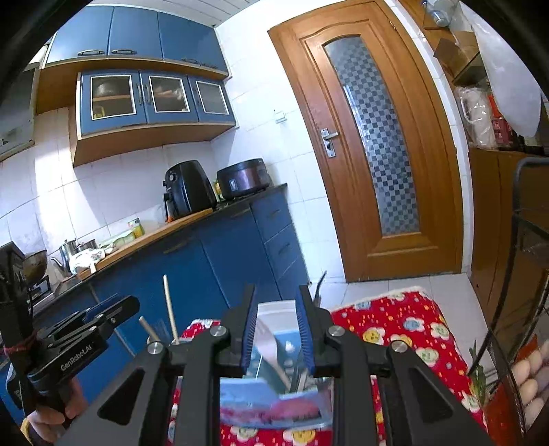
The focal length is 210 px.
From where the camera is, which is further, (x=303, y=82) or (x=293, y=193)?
(x=293, y=193)

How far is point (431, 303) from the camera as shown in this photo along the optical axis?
303mm

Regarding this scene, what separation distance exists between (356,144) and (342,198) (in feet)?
1.118

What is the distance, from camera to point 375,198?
44.51 inches

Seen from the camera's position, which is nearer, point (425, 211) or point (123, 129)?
point (123, 129)

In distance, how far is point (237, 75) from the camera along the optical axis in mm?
1192

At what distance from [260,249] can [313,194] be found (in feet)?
1.697

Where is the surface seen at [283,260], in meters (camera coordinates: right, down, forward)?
(0.052, 0.139, 1.318)

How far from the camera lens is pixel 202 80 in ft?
3.522

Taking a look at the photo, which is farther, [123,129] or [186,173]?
[186,173]

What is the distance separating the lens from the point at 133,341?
50.5 centimetres

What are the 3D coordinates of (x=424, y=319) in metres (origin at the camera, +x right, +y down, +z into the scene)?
(0.256, 0.139, 0.275)

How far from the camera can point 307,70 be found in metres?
0.976

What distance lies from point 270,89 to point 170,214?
102.2cm

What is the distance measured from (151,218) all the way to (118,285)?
679 millimetres

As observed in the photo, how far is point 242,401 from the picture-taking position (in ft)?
0.550

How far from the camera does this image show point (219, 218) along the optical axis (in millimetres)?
898

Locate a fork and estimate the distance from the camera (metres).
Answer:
(271,347), 0.205 metres
